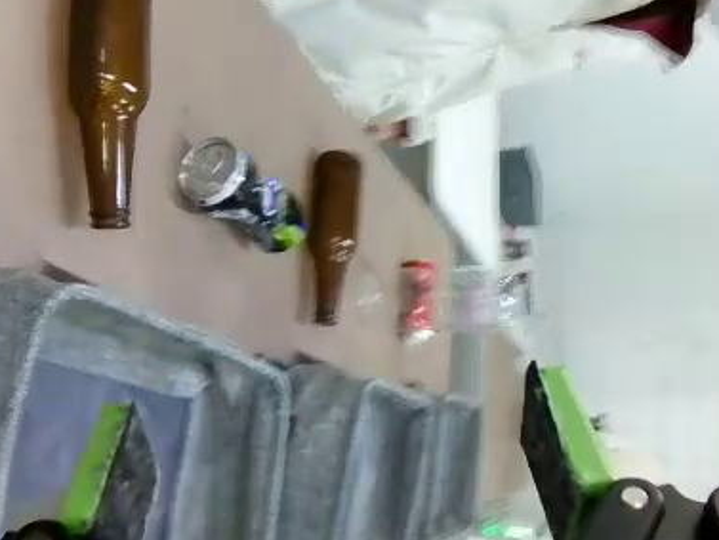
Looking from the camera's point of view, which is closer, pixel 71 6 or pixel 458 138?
pixel 71 6

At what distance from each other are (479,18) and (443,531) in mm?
775

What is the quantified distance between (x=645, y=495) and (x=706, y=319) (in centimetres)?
383.5

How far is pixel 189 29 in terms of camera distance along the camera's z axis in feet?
1.775

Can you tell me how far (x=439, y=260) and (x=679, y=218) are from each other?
116.93 inches

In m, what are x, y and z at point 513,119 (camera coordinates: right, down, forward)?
(0.813, -0.775, 3.491)

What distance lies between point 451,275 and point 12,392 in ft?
3.624

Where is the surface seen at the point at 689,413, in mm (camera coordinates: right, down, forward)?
(1749, 776, 3344)

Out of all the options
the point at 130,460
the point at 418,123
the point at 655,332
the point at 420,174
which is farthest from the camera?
the point at 655,332

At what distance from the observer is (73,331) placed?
406 millimetres

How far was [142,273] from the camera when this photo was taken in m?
0.489

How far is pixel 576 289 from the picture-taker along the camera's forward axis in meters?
3.773

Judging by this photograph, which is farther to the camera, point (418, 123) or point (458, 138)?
point (458, 138)

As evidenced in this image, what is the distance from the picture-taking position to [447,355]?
129.3 centimetres

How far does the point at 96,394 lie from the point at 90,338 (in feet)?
0.134

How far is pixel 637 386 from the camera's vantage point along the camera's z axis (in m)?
3.494

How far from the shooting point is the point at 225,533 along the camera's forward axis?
0.529 m

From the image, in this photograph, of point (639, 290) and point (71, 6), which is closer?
point (71, 6)

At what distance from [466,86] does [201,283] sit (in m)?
0.478

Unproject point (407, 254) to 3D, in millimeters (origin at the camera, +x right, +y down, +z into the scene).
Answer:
(75, -23, 1080)

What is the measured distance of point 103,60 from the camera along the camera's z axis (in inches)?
15.51

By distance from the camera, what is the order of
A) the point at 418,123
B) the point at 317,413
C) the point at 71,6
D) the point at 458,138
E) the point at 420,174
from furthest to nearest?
1. the point at 458,138
2. the point at 420,174
3. the point at 418,123
4. the point at 317,413
5. the point at 71,6

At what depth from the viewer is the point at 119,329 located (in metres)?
0.432
